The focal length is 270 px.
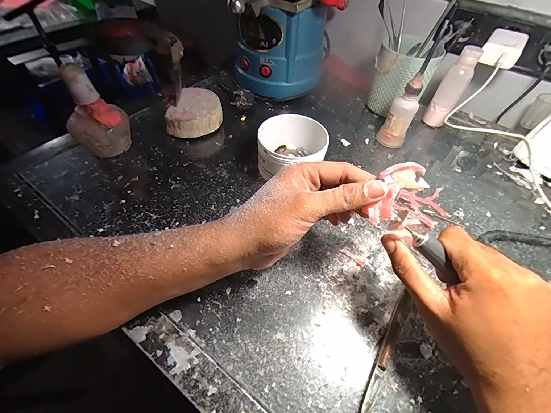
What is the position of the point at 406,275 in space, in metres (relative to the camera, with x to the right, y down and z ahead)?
(0.103, 0.055, 0.213)

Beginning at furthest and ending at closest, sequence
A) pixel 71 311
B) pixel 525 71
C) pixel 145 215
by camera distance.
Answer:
pixel 525 71 > pixel 145 215 > pixel 71 311

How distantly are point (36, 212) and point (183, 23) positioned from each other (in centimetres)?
81.7

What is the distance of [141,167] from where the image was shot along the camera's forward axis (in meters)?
0.392

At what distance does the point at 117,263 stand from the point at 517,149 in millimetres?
577

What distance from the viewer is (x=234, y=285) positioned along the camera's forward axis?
28.5 cm

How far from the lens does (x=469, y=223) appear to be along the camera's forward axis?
0.355 m

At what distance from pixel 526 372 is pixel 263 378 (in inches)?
7.29

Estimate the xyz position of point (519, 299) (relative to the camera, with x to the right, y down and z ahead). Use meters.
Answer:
(0.157, 0.060, 0.174)

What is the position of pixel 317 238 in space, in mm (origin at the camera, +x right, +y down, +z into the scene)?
(51, 38, 327)

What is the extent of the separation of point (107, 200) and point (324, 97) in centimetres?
42.0

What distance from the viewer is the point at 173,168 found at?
389 mm

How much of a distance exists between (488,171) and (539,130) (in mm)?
94

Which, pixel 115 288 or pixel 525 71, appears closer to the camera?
pixel 115 288

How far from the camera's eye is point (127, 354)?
0.455m

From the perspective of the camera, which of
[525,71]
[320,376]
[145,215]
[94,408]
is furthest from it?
[525,71]

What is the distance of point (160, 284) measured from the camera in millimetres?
222

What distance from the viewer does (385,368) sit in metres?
0.237

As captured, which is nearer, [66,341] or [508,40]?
[66,341]

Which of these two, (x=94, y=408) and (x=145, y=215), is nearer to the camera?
(x=145, y=215)

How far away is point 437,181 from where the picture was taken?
0.401 meters

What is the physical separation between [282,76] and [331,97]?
113 millimetres

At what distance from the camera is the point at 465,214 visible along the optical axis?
36.4 centimetres
